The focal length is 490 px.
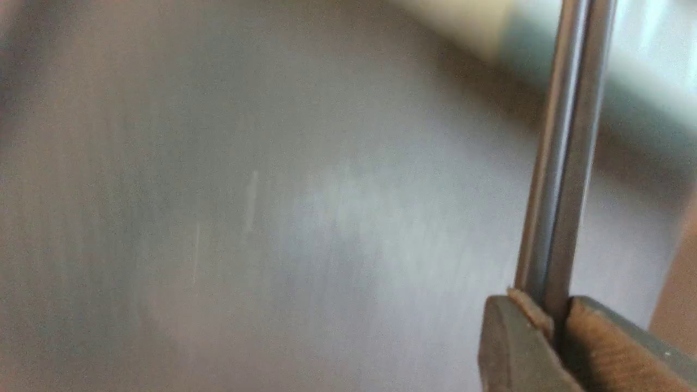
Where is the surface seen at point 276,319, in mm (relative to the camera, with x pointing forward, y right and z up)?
(263, -44, -61)

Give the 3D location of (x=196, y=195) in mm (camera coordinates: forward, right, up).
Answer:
(268, -88, 5)

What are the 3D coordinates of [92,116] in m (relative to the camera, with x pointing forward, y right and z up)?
(0.266, -0.143, 0.048)

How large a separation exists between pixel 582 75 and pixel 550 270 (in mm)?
43

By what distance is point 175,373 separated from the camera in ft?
0.841

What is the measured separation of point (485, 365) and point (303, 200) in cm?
19.3

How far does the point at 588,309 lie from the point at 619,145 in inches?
8.75

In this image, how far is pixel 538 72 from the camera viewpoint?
286 millimetres

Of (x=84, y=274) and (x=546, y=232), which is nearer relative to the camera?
(x=546, y=232)

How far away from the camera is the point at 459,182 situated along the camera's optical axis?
278mm

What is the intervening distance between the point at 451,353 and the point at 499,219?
0.257ft

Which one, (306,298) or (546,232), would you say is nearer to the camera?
(546,232)

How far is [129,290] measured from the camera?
26.0cm

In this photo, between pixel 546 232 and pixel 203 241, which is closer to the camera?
pixel 546 232

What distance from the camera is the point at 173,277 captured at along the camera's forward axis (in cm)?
26.2

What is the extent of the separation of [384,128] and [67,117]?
17.1 centimetres

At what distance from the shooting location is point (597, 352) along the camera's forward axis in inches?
3.54

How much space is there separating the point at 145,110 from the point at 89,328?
0.118 meters

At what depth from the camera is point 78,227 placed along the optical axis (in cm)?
26.1

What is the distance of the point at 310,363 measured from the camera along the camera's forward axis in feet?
0.859

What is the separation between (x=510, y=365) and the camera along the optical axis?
0.084 metres
